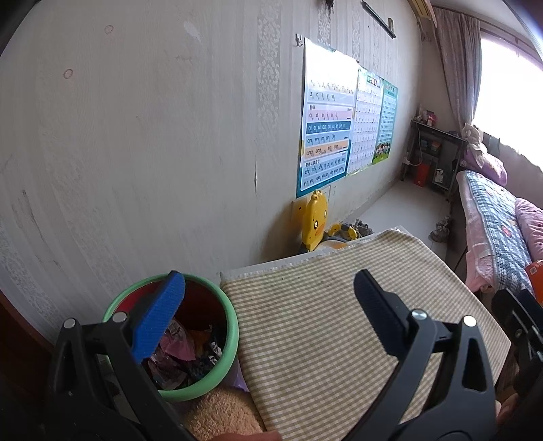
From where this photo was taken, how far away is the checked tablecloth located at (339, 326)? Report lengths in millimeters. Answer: 305
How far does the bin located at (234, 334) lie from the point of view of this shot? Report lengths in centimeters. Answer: 26.4
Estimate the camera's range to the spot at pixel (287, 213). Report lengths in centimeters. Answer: 79.3
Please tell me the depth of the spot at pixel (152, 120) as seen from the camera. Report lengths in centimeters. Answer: 33.8
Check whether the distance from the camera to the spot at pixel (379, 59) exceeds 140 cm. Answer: Nope.
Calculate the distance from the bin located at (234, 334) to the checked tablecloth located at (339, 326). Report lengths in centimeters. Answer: 17.6
